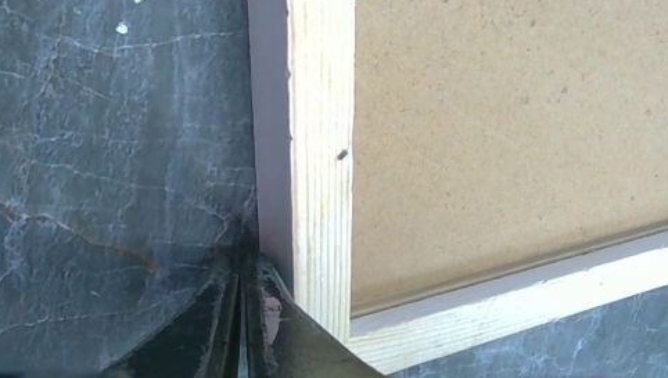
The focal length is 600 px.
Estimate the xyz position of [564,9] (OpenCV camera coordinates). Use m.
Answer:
(0.060, -0.048, 0.169)

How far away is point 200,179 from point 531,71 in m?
0.094

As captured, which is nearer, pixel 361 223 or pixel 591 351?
pixel 361 223

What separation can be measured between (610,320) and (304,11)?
0.591ft

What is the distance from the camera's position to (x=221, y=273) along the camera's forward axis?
0.407ft

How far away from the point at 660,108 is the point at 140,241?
0.536 feet

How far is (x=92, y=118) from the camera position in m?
0.121

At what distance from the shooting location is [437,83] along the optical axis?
15.6 cm

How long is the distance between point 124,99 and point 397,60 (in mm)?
65

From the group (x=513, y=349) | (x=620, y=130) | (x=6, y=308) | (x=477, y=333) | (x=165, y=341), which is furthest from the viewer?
(x=513, y=349)

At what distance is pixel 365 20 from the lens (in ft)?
0.461

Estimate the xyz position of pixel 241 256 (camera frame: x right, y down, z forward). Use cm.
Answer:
(-2.4, 1.7, 15.0)

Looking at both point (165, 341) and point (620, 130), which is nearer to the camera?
point (165, 341)

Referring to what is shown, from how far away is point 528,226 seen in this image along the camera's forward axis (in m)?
0.188

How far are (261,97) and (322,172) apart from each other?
22 mm

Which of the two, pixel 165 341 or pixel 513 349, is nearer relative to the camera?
pixel 165 341

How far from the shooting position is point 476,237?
0.178 meters

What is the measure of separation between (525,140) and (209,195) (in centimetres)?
9.1

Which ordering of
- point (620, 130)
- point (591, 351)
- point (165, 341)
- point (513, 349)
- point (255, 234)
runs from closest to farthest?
1. point (165, 341)
2. point (255, 234)
3. point (620, 130)
4. point (513, 349)
5. point (591, 351)

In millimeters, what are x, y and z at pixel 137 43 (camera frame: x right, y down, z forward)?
(-41, -30, 121)

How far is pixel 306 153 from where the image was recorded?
4.97 inches

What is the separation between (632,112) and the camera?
0.195m

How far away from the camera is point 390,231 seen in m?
0.162
